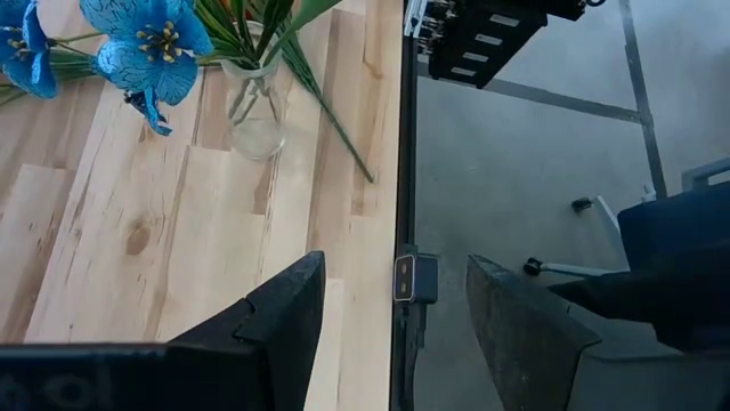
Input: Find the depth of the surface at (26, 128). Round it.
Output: Around 0.3 metres.
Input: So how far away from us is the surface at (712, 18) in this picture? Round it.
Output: The surface at (712, 18) sits about 2.2 metres away.
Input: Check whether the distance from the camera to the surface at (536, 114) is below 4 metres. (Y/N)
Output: Y
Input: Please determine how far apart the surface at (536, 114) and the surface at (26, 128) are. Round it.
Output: Straight line: 1.7 metres.
